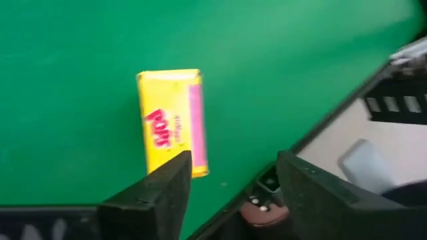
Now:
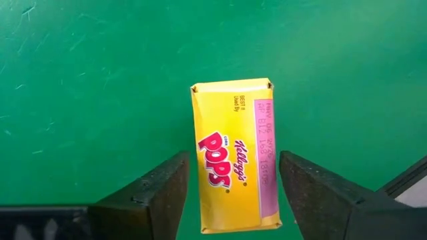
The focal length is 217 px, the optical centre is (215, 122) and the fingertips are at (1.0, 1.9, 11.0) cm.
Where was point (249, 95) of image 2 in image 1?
[183, 81]
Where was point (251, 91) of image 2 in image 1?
[185, 78]
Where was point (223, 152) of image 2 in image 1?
[165, 123]
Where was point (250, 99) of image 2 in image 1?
[184, 84]
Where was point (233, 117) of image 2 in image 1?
[171, 97]
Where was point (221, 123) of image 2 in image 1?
[162, 102]
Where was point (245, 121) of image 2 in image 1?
[180, 100]
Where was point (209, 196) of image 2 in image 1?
[156, 154]
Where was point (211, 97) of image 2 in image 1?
[154, 83]
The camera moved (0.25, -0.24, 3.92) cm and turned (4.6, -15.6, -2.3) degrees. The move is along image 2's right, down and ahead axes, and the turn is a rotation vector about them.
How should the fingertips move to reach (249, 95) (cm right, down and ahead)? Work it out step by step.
Same point in image 1: (183, 81)
Lens distortion: small
With the camera's turn undone = (183, 81) rotated by (-4.6, 15.6, 2.3) degrees = (244, 99)
Disparity in x = 244 - 249 = -5 px, too small to triangulate
Depth ~ 10.0 cm
Right of the camera = (x - centre x) * depth / focal length = (249 - 215) * 10.0 / 217 = 1.6 cm
Down from the camera = (y - centre y) * depth / focal length = (95 - 122) * 10.0 / 217 = -1.2 cm
Offset = (right, down, depth) - fingertips = (1.6, -1.2, 10.0) - (1.0, 1.9, 11.0) = (0.6, -3.1, -1.0) cm
Between the fingers? no
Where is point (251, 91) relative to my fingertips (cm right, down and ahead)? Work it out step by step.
Same point in image 1: (185, 78)
Lens distortion: small
With the camera's turn undone = (185, 78) rotated by (-4.6, 15.6, 2.3) degrees = (246, 96)
Disparity in x = 246 - 251 = -5 px, too small to triangulate
Depth ~ 10.1 cm
Right of the camera = (x - centre x) * depth / focal length = (251 - 215) * 10.1 / 217 = 1.7 cm
Down from the camera = (y - centre y) * depth / focal length = (91 - 122) * 10.1 / 217 = -1.4 cm
Offset = (right, down, depth) - fingertips = (1.7, -1.4, 10.1) - (1.0, 1.9, 11.0) = (0.7, -3.3, -0.9) cm
Between the fingers? no
